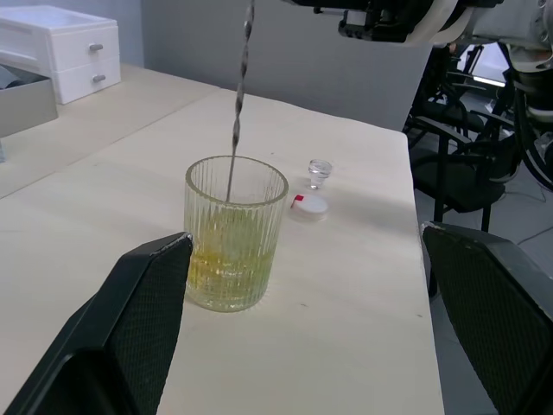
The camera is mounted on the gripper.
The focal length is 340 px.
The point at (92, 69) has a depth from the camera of 557 mm.
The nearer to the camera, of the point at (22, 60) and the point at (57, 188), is the point at (57, 188).
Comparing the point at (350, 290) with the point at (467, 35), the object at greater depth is the point at (350, 290).
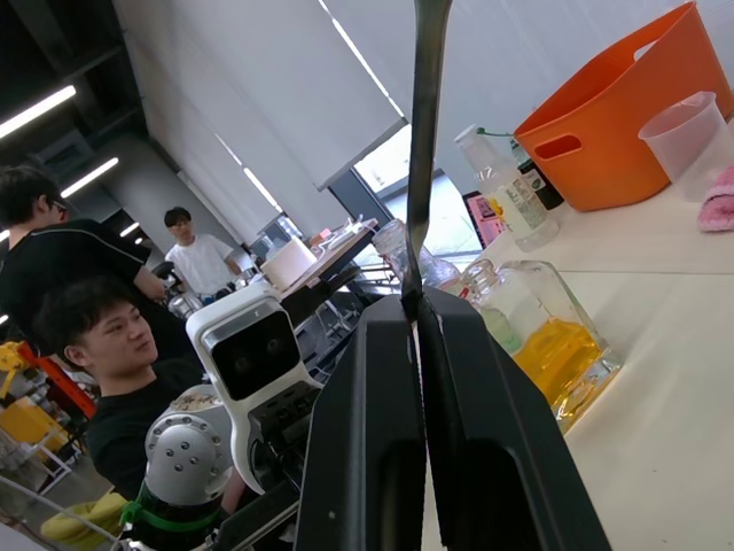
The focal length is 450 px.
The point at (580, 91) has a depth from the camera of 692 mm.
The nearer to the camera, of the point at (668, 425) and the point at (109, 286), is the point at (668, 425).
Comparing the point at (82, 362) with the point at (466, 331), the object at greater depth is the point at (82, 362).
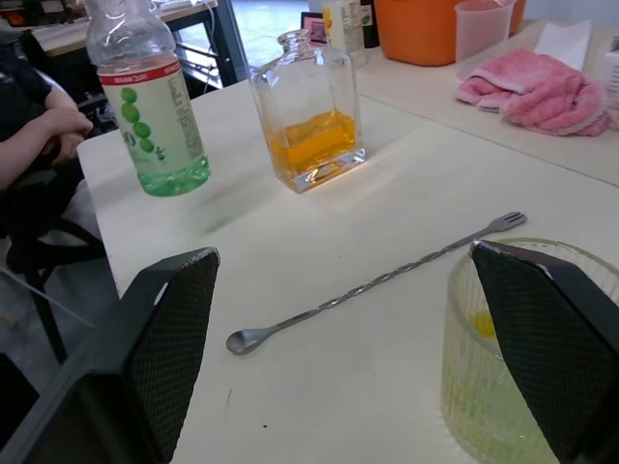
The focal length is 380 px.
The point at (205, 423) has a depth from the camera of 224 mm.
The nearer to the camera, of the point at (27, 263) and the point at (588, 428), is the point at (588, 428).
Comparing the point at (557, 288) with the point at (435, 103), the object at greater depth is the point at (435, 103).
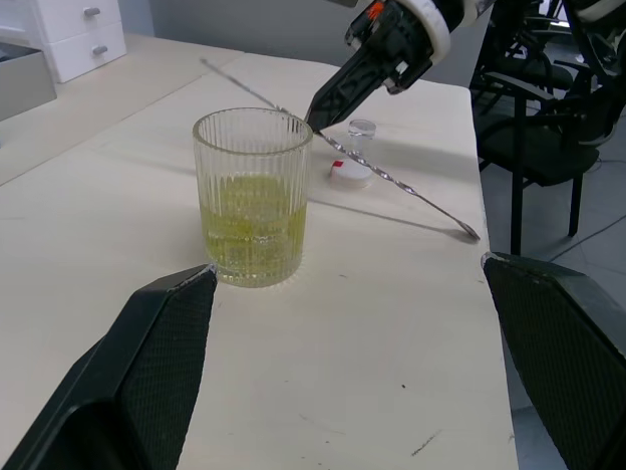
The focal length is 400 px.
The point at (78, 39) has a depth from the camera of 518 mm.
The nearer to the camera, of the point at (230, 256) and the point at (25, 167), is the point at (230, 256).
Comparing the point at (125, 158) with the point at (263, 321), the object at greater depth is the point at (125, 158).
